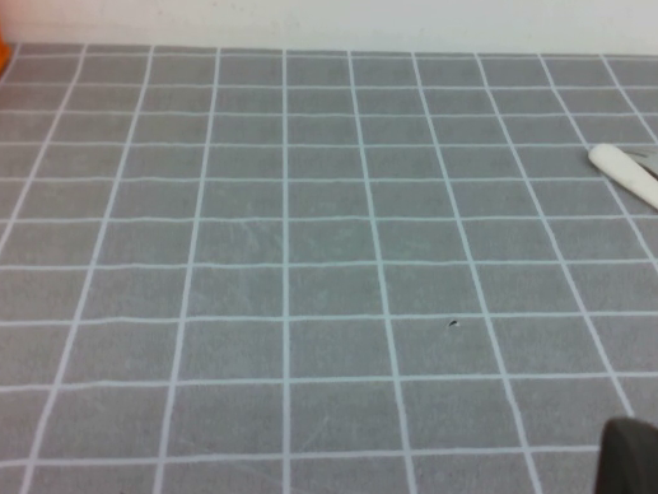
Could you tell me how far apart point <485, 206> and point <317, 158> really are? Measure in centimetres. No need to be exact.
Straight line: 12 centimetres.
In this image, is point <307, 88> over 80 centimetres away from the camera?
nope
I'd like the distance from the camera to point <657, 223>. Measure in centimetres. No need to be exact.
Somewhere near 49 centimetres.
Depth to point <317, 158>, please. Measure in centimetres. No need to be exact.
I'd estimate 53 centimetres.
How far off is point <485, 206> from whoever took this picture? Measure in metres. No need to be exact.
Point <485, 206> sits about 0.49 metres away.
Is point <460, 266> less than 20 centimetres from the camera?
nope
